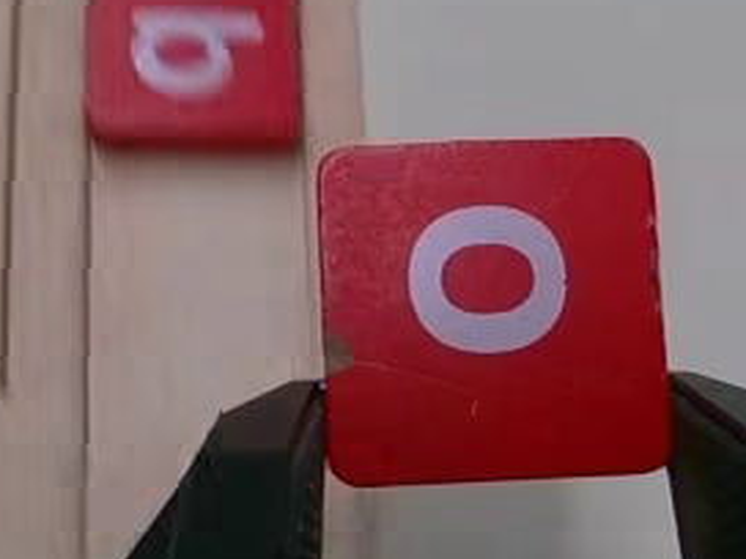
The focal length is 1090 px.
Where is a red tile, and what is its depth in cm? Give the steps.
Position in the image: (492, 269)
Endpoints: (488, 144), (501, 478)
Apparent size = √((501 - 488)² + (478 - 144)²) = 334 px
Real size ≈ 3.0 cm
Depth = focal length · real size / apparent size = 1090 · 3.0 / 334 = 9.8 cm
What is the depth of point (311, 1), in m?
0.180
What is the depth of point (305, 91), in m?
0.175
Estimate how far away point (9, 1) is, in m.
0.176
